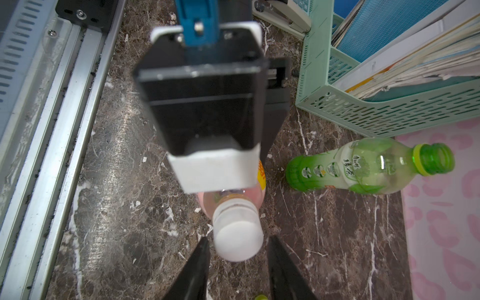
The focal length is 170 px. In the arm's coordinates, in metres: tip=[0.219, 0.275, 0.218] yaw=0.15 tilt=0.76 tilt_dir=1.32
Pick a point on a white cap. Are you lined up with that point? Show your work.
White cap: at (237, 227)
Going straight down, the gripper lands at: (239, 246)
Error right in the picture ≈ -0.003 m
Error up in the picture ≈ 0.011 m
Picture right, in the arm's axes = (cos(yaw), sin(yaw)) = (cos(0.15), sin(0.15)) = (0.989, 0.149)
Picture up, in the arm's axes = (-sin(yaw), cos(yaw)) = (-0.149, 0.989)
Move = error right × picture right + error up × picture up = -0.003 × (0.989, 0.149) + 0.011 × (-0.149, 0.989) = (-0.005, 0.010) m
Goal = tip + move = (0.219, 0.275) + (-0.005, 0.010) = (0.214, 0.285) m
Length of the move = √((-0.005)² + 0.010²) = 0.011 m
Lined up (within 0.02 m)? 0.011 < 0.02, so yes
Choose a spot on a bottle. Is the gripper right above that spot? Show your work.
Bottle: at (374, 166)
Going straight down, the gripper lands at: (239, 246)
Error right in the picture ≈ 0.172 m
Error up in the picture ≈ 0.055 m
Picture right, in the arm's axes = (cos(yaw), sin(yaw)) = (cos(0.15), sin(0.15)) = (0.989, 0.149)
Picture up, in the arm's axes = (-sin(yaw), cos(yaw)) = (-0.149, 0.989)
Move = error right × picture right + error up × picture up = 0.172 × (0.989, 0.149) + 0.055 × (-0.149, 0.989) = (0.162, 0.080) m
Goal = tip + move = (0.219, 0.275) + (0.162, 0.080) = (0.381, 0.355) m
Length of the move = √(0.162² + 0.080²) = 0.181 m
Lined up (within 0.02 m)? 0.181 ≥ 0.02, so no
